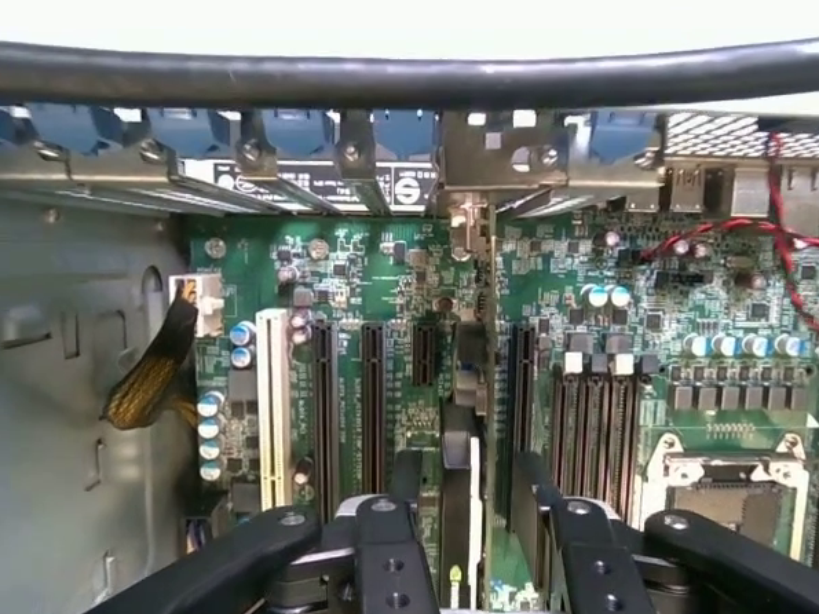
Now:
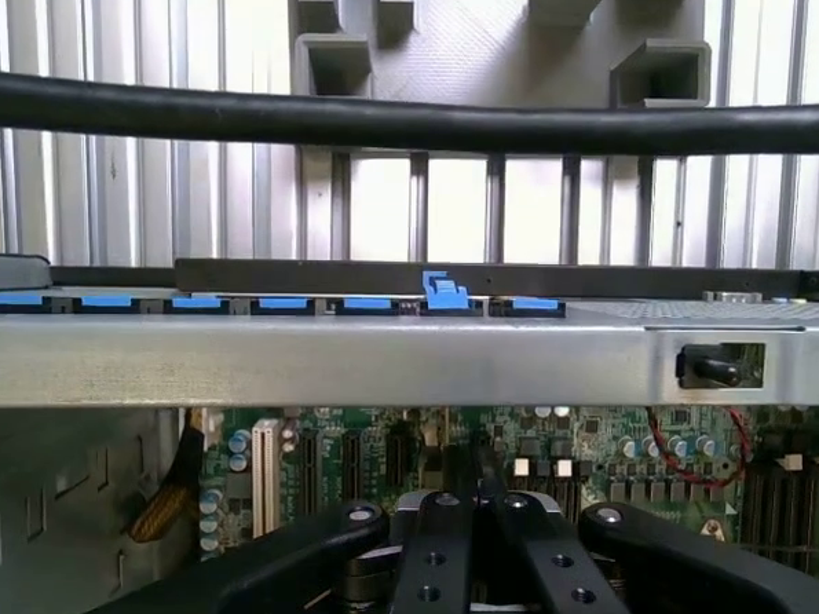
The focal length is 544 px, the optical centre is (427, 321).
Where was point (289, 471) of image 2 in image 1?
[300, 370]
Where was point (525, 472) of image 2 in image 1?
[577, 369]
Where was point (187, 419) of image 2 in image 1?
[179, 294]
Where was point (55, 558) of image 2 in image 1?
[6, 425]
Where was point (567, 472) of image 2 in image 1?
[628, 369]
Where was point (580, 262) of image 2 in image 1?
hidden
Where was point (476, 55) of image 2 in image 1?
out of view
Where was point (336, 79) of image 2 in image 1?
out of view
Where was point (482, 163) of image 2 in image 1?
hidden
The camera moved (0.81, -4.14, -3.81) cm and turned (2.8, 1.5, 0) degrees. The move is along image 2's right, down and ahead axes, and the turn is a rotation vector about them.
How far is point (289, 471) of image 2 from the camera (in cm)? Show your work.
Same point in image 1: (300, 370)
Lens distortion: small
Without the rotation = (300, 370) rotated by (-2.8, -1.5, 0) degrees = (284, 397)
Disparity in y = 397 − 471 = -74 px
Pixels from centre = 397 − 321 = 76 px
Depth = (focal length × move down − pixels from centre × move ahead) ÷ disparity = (544 × (-4.14) − 76 × (-3.81)) ÷ (-74) = (-2252.16 − (-289.56)) ÷ (-74) = -1962.6 ÷ (-74) = 26.5 cm
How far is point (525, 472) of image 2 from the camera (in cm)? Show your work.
Same point in image 1: (577, 369)
Lens distortion: small
Without the rotation = (577, 369) rotated by (-2.8, -1.5, 0) degrees = (563, 396)
Disparity in y = 396 − 472 = -76 px
Pixels from centre = 396 − 321 = 75 px
Depth = (focal length × move down − pixels from centre × move ahead) ÷ disparity = (544 × (-4.14) − 75 × (-3.81)) ÷ (-76) = (-2252.16 − (-285.75)) ÷ (-76) = -1966.41 ÷ (-76) = 25.9 cm
